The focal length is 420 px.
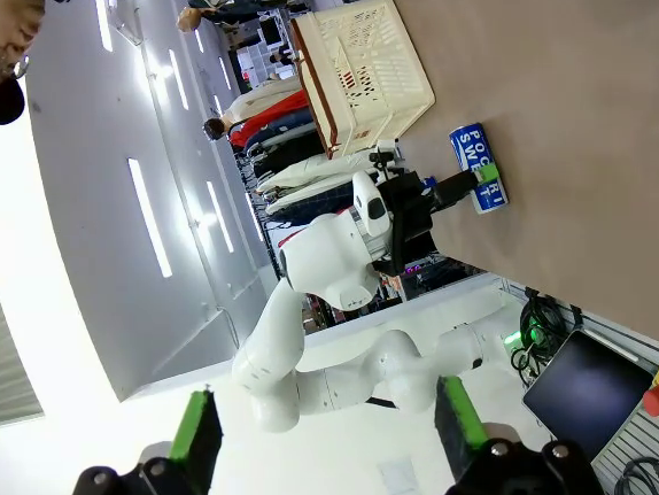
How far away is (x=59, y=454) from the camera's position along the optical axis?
208.9cm

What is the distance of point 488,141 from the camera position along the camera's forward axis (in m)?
0.581

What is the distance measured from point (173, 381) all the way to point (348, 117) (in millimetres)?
1991

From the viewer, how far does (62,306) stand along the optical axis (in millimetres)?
2010

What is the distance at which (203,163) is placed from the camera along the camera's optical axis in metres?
5.770

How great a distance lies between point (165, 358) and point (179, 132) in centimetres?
327.2

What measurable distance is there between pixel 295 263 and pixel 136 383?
7.446 ft

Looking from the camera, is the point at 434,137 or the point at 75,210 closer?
the point at 434,137

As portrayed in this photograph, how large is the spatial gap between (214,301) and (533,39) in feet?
14.864

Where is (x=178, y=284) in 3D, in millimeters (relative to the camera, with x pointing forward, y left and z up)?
(3698, 1426, -338)

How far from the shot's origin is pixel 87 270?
7.338 feet

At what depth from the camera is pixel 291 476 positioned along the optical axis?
1.888 m

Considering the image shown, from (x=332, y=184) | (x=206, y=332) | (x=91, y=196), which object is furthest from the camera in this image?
(x=206, y=332)

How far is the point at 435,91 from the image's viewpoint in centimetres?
71.5

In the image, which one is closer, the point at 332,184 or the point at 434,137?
the point at 434,137

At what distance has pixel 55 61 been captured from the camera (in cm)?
230.2

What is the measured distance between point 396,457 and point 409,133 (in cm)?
162.5

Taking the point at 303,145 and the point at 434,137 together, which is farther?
the point at 303,145

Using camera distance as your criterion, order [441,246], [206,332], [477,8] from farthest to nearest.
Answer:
[206,332] → [441,246] → [477,8]

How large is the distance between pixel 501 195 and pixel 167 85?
5420 millimetres

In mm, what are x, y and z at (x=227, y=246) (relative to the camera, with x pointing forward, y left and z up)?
(5895, 1486, 23)

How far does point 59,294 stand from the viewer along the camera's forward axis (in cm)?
200.5

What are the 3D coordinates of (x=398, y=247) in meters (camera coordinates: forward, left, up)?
(0.583, -0.099, 0.000)
